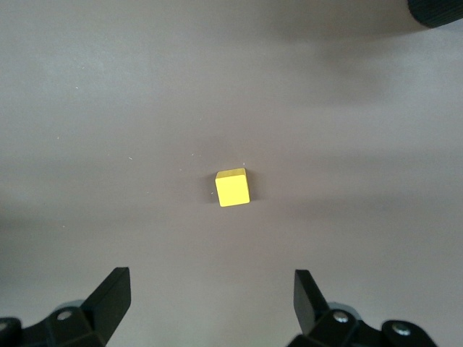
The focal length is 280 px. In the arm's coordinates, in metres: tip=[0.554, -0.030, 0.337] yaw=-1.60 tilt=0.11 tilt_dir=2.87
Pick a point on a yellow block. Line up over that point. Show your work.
Yellow block: pixel (230, 181)
Where the gripper would land: (230, 164)
Error right in the picture ≈ 0.001 m
Error up in the picture ≈ -0.016 m
Picture right, in the arm's axes = (cos(yaw), sin(yaw)) = (cos(-1.60), sin(-1.60)) = (-0.029, -1.000)
Picture up, in the arm's axes = (-sin(yaw), cos(yaw)) = (1.000, -0.029)
Move = error right × picture right + error up × picture up = 0.001 × (-0.029, -1.000) + (-0.016) × (1.000, -0.029) = (-0.016, -0.001) m
Goal = tip + move = (0.554, -0.030) + (-0.016, -0.001) = (0.538, -0.031) m
Distance to move = √((-0.016)² + (-0.001)²) = 0.016 m
Already lined up (within 0.02 m)? 0.016 < 0.02, so yes
